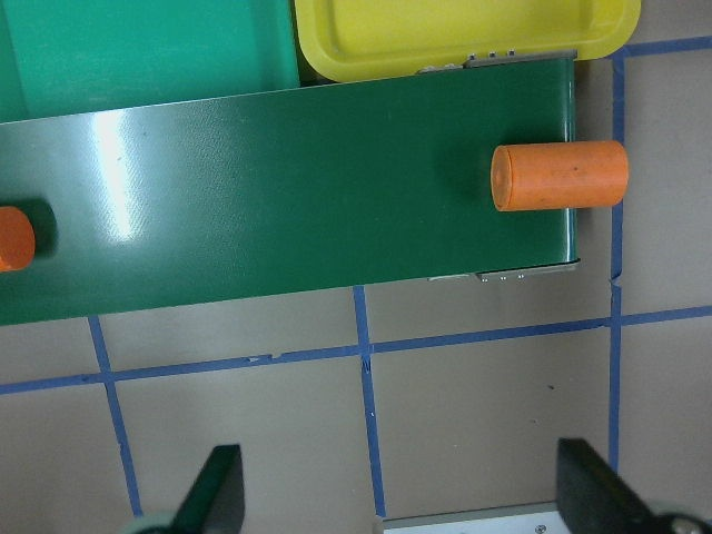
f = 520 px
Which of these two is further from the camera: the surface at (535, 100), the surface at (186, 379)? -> The surface at (186, 379).
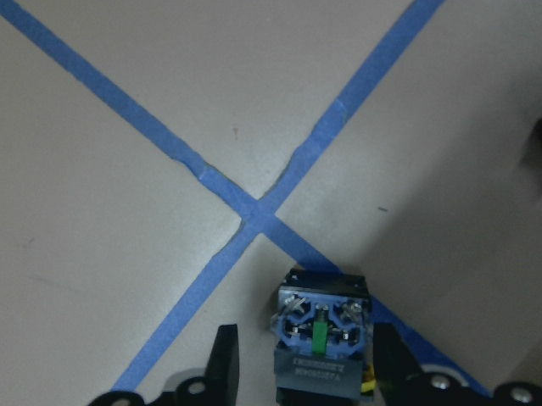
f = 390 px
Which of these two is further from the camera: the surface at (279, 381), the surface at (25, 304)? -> The surface at (25, 304).
